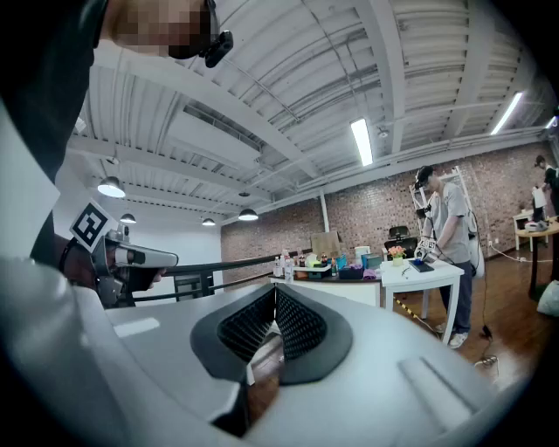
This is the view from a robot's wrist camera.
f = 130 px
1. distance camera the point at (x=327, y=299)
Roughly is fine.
3 in
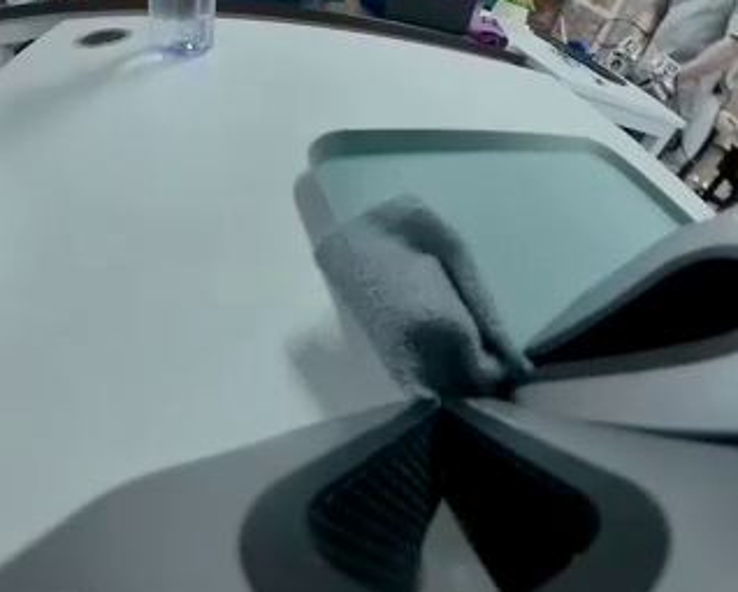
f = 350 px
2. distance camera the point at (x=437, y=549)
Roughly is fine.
5 in
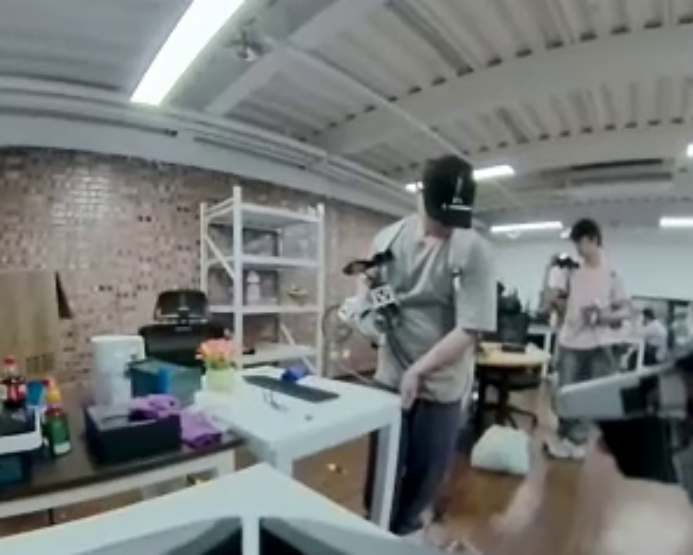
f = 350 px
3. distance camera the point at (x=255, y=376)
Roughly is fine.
53 in
